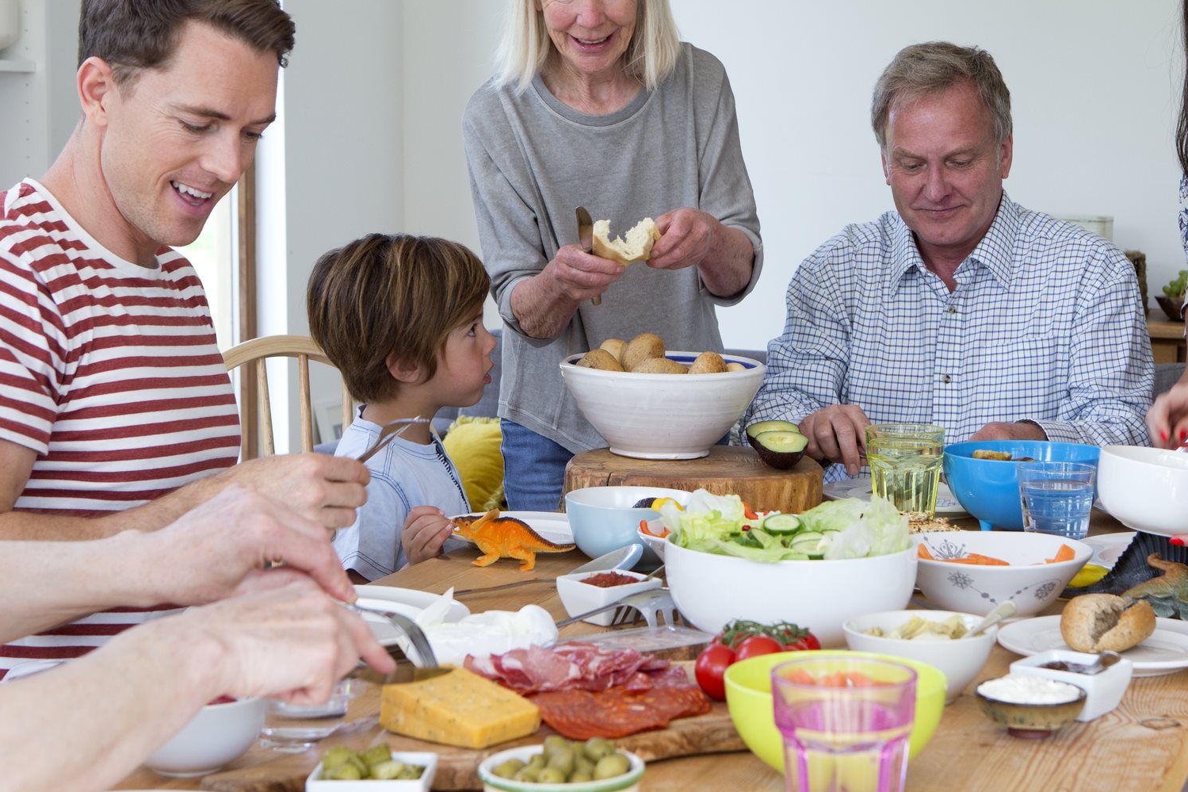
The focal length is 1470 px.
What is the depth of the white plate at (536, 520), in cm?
187.3
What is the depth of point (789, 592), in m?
1.301
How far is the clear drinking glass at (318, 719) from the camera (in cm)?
112.3
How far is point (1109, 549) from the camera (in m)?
1.771
